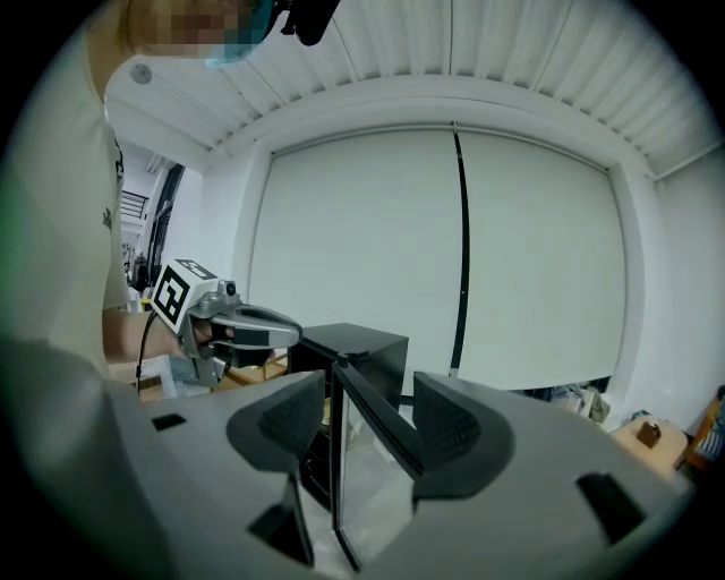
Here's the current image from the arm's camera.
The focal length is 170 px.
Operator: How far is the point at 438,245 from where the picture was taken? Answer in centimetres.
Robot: Approximately 105.4 centimetres.
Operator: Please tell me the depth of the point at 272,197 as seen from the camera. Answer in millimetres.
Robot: Its depth is about 1388 millimetres.
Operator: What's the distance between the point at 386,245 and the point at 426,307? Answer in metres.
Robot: Best guess: 0.491 metres.
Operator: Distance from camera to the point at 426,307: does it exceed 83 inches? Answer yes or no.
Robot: No.
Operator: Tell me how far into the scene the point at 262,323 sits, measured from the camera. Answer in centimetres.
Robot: It's 18.4 centimetres away.
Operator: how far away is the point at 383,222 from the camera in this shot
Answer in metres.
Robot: It's 1.139 metres away.
